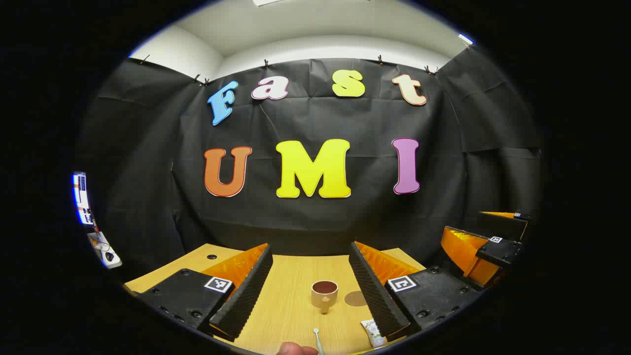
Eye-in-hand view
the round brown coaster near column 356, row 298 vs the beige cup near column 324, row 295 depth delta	62 millimeters
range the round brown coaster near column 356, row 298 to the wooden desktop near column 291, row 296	207 millimeters
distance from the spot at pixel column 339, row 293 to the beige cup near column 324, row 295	155 millimeters
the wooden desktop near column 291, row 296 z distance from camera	378 millimeters
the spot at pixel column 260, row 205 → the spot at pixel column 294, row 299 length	521 millimeters
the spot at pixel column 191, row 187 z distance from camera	735 millimeters
